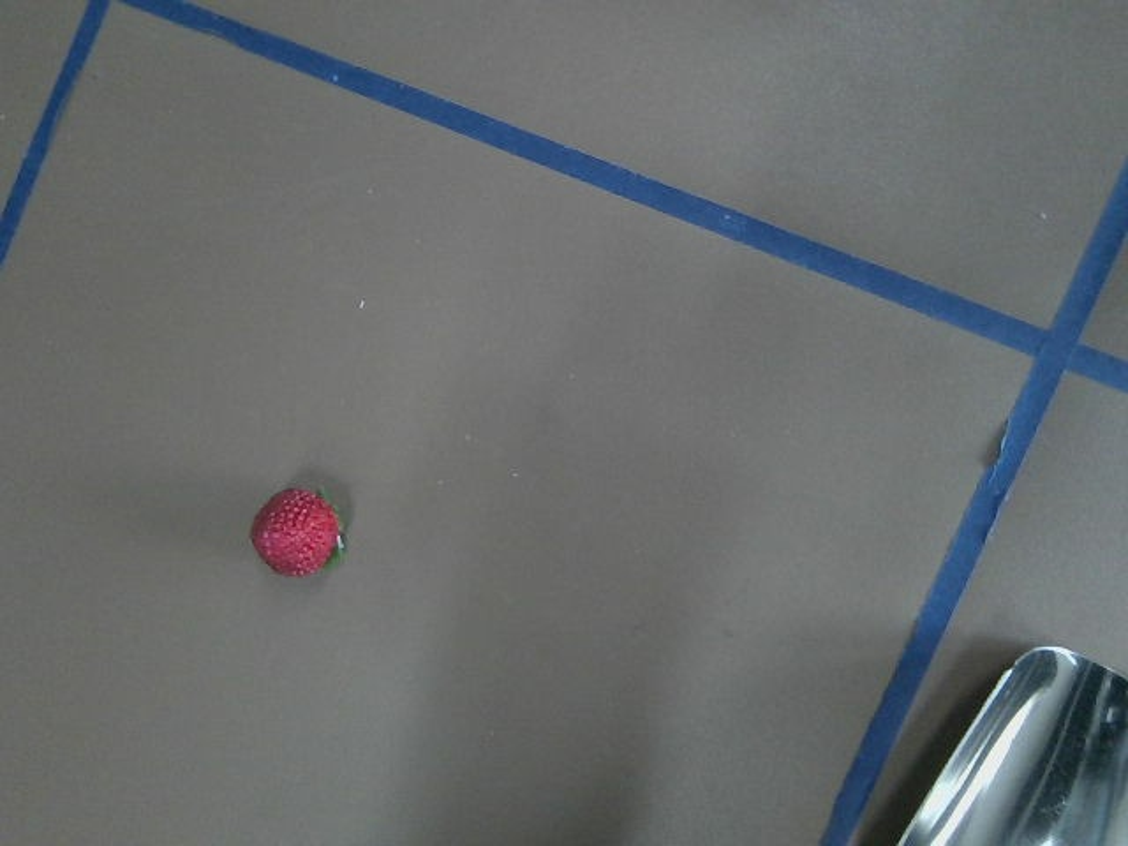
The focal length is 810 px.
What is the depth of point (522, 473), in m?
0.307
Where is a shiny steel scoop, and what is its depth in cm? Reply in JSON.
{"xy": [1035, 776], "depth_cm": 26.8}
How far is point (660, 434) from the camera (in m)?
0.299
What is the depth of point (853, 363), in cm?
28.9
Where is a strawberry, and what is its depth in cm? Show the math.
Location: (295, 529)
Edges: (267, 502), (328, 563)
Size in pixels = √((328 - 267)² + (563 - 502)²) = 86 px
Physical size ≈ 3.2 cm
Distance = focal length · physical size / size in pixels = 810 · 3.2 / 86 = 30.1 cm
